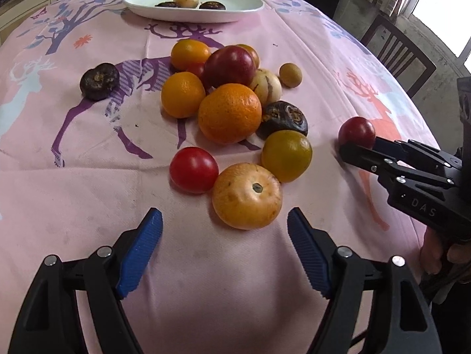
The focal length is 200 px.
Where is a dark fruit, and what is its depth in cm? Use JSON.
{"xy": [97, 83], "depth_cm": 15.0}
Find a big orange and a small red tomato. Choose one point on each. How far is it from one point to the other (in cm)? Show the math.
Big orange: at (230, 113), depth ≈ 12.6 cm
Small red tomato: at (193, 170), depth ≈ 12.1 cm
Gap across the image ≈ 4.2 cm
Depth gap = 12.6 - 12.1 = 0.5 cm
Total distance = sqrt(gap across the image^2 + depth gap^2) = sqrt(4.2^2 + 0.5^2) = 4.2 cm
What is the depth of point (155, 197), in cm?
13.0
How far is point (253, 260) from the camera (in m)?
0.119
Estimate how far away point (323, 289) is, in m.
0.062
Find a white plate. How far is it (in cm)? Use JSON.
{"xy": [239, 2], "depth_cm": 32.5}
